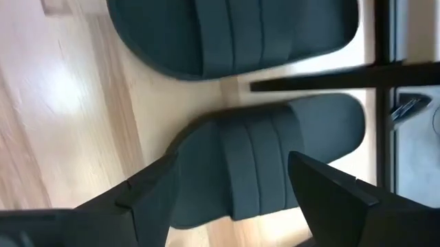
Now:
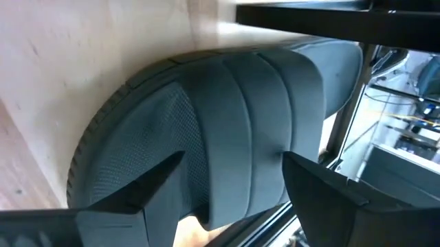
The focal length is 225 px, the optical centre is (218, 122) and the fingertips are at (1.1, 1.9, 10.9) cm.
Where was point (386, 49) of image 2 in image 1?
[407, 98]
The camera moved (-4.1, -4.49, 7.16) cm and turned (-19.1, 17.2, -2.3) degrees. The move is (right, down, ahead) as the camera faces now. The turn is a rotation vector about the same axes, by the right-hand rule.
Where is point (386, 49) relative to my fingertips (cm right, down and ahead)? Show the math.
Same point in image 1: (407, 98)
Lens distortion: small
Corrected for the turn = (407, 98) rotated by (19.1, -17.2, 2.3) degrees = (324, 34)
Parallax in x = 324 − 386 = -62 px
Pixels from centre = 324 − 218 = 106 px
Depth = (focal length × move right − pixels from centre × move ahead) ÷ parallax = (225 × (-4.1) − 106 × 7.16) ÷ (-62) = (-922.5 − 758.96) ÷ (-62) = -1681.46 ÷ (-62) = 27.1 cm
Right of the camera ≈ 20.5 cm
Down from the camera ≈ -8.9 cm
Offset = (right, down, depth) − fingertips = (20.5, -8.9, 27.1) − (1.1, 1.9, 10.9) = (19.4, -10.8, 16.2) cm
Is that point where the fingertips would close? no
